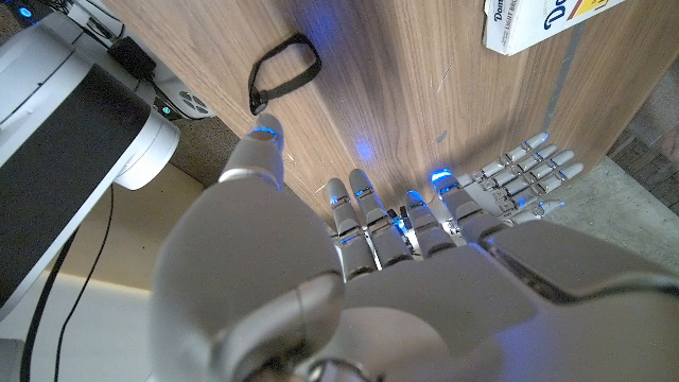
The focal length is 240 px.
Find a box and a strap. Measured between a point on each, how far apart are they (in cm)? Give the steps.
Box: at (524, 21), depth ≈ 25.1 cm
Strap: at (260, 96), depth ≈ 26.3 cm
Gap in the image plane ≈ 29.4 cm
Depth gap = 26.3 − 25.1 = 1.2 cm
Distance = √(gap in the image plane² + depth gap²) = √(29.4² + 1.2²) = 29.4 cm
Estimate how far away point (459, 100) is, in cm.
36.4
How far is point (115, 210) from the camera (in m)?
0.939
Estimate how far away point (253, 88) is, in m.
0.256
